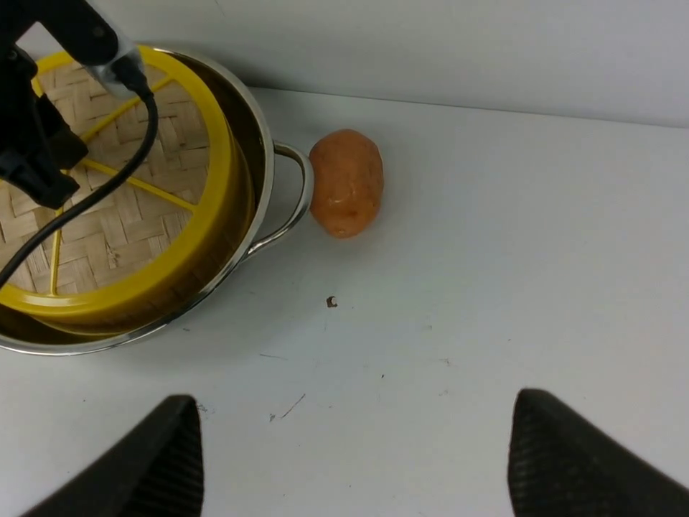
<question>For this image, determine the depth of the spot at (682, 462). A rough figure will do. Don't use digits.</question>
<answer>four hundred forty-three millimetres</answer>
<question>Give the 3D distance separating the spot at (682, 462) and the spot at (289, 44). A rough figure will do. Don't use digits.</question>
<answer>four hundred thirty-six millimetres</answer>
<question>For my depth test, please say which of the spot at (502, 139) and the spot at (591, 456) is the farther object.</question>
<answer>the spot at (502, 139)</answer>
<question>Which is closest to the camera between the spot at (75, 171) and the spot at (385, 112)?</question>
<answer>the spot at (75, 171)</answer>
